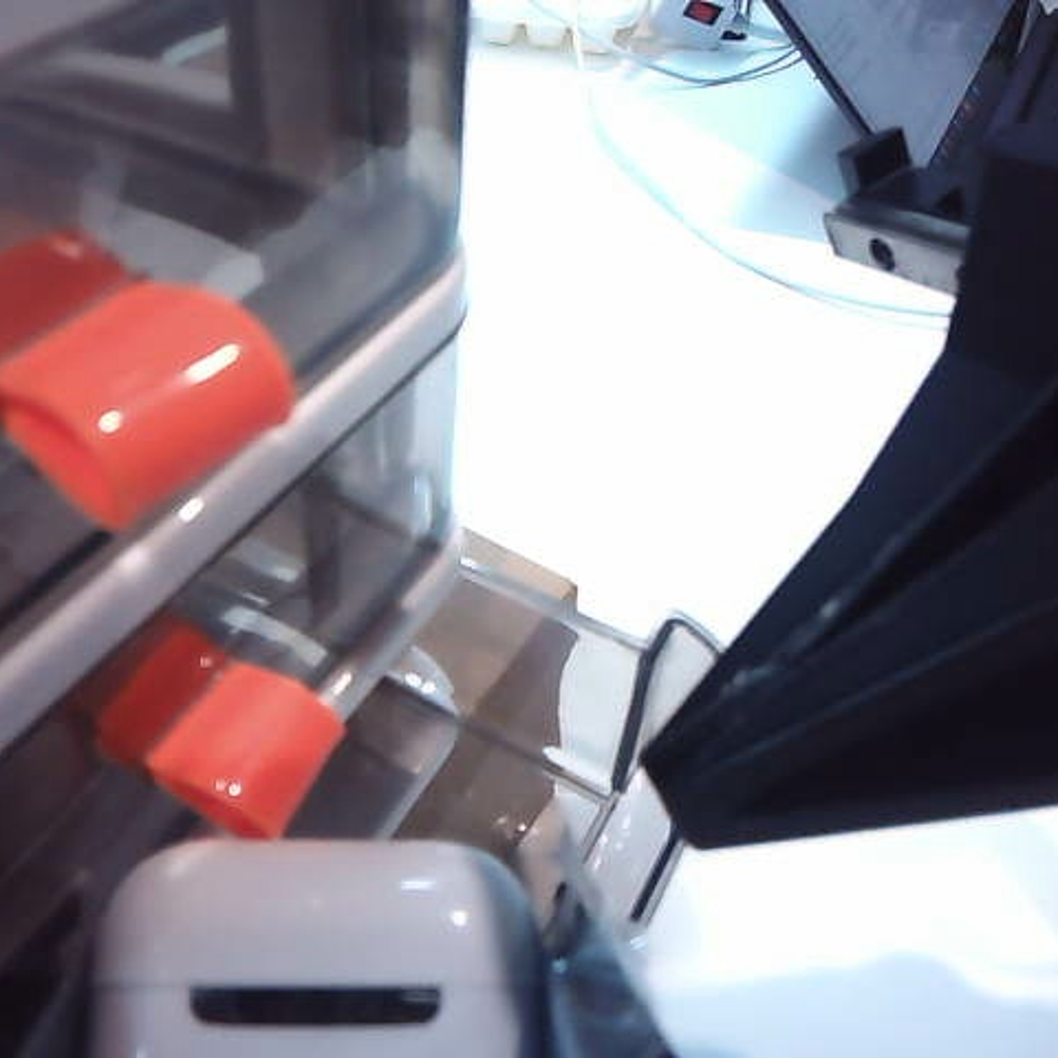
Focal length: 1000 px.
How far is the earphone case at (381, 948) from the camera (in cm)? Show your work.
Physical size: about 3.8 cm
Edges: (93, 948), (541, 948)
Size in the image = 541 - 93 = 448 px
Depth = focal length * physical size / size in the image = 1000 * 3.8 / 448 = 8.5 cm
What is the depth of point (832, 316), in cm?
44.2
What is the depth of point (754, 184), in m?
0.522
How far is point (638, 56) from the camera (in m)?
0.630
